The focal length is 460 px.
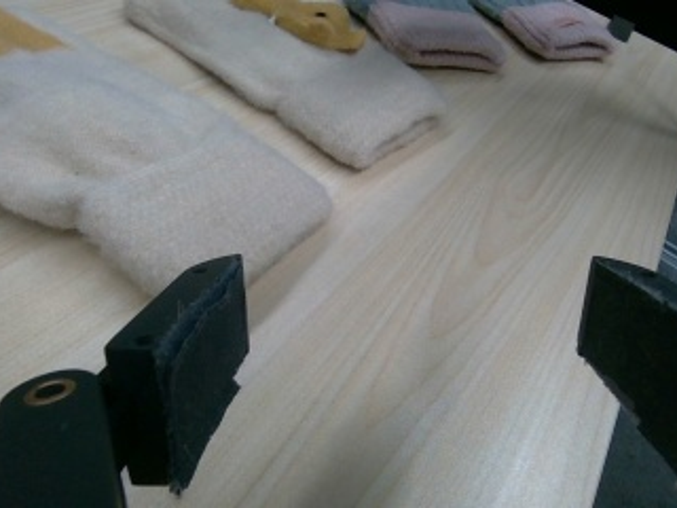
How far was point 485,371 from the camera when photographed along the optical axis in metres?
0.153

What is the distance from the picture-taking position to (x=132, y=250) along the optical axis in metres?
0.145

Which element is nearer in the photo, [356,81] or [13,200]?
[13,200]

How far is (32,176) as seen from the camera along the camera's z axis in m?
0.159

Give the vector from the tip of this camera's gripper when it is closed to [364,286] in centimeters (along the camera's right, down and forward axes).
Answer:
(-0.9, 0.6, 5.6)

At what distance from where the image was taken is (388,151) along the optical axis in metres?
0.216

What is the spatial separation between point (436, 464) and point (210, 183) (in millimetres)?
121

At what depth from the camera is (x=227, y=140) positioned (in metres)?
0.185

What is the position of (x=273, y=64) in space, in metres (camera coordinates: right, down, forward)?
(-0.032, -0.095, 0.233)

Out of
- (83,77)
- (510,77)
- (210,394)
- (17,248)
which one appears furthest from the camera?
(510,77)

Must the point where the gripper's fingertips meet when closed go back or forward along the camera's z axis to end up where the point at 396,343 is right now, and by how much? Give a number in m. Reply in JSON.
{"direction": "forward", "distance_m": 0.043}

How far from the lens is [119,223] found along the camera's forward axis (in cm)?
14.9

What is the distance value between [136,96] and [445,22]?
0.621ft

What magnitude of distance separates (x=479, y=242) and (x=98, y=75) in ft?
0.573

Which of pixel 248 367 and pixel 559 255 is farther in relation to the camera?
pixel 559 255

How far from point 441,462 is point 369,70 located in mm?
189

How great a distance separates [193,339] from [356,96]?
0.580ft

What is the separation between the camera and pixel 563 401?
15.1cm

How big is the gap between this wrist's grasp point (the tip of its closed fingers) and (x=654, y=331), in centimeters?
5.2

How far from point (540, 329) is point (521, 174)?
0.301ft

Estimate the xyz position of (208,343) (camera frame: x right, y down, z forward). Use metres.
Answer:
(-0.021, 0.015, 0.076)

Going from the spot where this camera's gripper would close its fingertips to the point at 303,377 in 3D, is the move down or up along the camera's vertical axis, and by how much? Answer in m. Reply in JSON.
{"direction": "down", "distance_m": 0.032}

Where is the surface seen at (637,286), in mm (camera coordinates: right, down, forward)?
(53, 6, 78)

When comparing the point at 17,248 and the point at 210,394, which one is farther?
the point at 17,248

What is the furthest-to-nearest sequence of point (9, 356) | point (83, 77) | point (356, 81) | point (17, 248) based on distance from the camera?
1. point (356, 81)
2. point (83, 77)
3. point (17, 248)
4. point (9, 356)

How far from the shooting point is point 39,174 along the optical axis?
0.160 m

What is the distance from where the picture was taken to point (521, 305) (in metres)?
0.174
